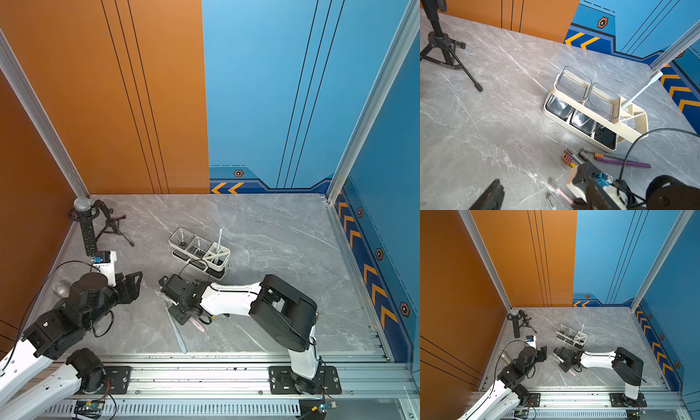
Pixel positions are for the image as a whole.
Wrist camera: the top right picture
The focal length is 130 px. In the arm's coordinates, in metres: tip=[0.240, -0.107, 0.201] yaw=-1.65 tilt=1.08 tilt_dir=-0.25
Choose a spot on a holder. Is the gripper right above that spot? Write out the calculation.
Holder: pixel (629, 131)
Spot straight below the gripper: (514, 196)
Gap right in the image ≈ 0.215 m
Gap up in the image ≈ 0.108 m
Image right, in the arm's axes = (cos(yaw), sin(yaw)) = (cos(-1.65), sin(-1.65)) = (-0.079, -0.997)
Image up, in the arm's axes = (-sin(yaw), cos(yaw)) = (0.997, -0.079)
Move = gap right · image right + gap up · image up = 0.215 · (-0.079, -0.997) + 0.108 · (0.997, -0.079) = (0.091, -0.223) m
Target = tip + move = (0.240, -0.107) + (0.091, -0.223) = (0.331, -0.330) m
Length of the move = √(0.091² + (-0.223)²) = 0.241 m
Lined up (within 0.02 m)? 0.241 ≥ 0.02, so no
